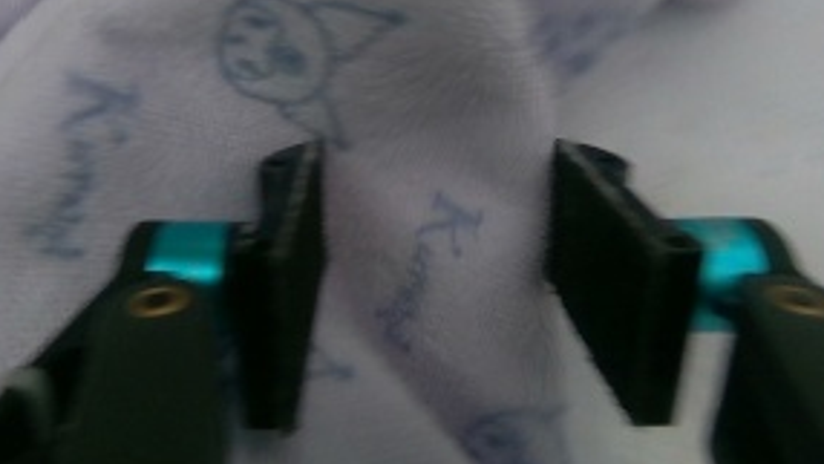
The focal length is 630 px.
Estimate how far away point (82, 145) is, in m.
0.095
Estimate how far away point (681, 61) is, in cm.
14.0
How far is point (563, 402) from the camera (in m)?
0.095
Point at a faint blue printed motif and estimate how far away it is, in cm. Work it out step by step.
Location: (289, 38)
Opposite edges: (274, 105), (322, 1)
Apparent span = √((322 - 274)² + (105 - 1)²) = 115 px
Real span ≈ 1.7 cm
Distance = focal length · real span / apparent span = 630 · 1.7 / 115 = 9.3 cm
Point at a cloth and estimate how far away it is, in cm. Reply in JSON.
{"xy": [162, 1], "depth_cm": 9.4}
